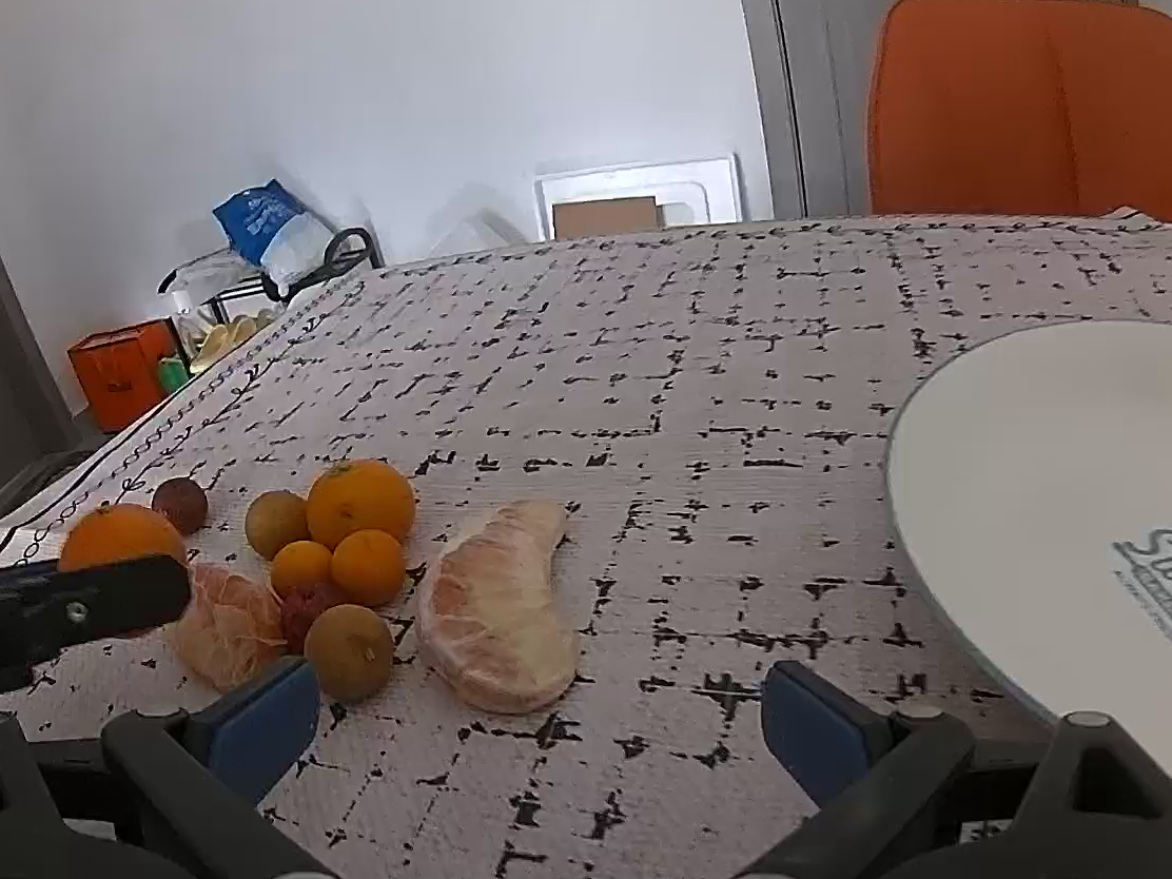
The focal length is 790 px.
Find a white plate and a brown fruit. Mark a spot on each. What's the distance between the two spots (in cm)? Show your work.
White plate: at (1080, 471), depth ~ 21.1 cm
Brown fruit: at (348, 647), depth ~ 21.4 cm
Difference in the image plane ~ 23.4 cm
Depth difference = 21.4 - 21.1 = 0.3 cm
Total distance = sqrt(difference in the image plane**2 + depth difference**2) = sqrt(23.4**2 + 0.3**2) = 23.4 cm
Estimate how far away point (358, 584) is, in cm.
24.8
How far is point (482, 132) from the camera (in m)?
1.72
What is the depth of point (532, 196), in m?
1.77
